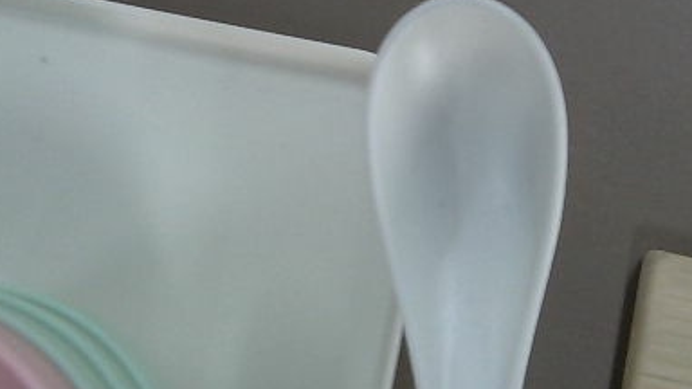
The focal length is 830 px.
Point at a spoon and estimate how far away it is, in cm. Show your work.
Location: (467, 155)
Opposite edges: (390, 273), (548, 273)
Span in pixels = 548 - 390 = 158 px
Actual span: about 3.1 cm
Depth = focal length * actual span / span in pixels = 830 * 3.1 / 158 = 16.3 cm
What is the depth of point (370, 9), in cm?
33.5
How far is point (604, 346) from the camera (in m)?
0.313
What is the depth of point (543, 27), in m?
0.328
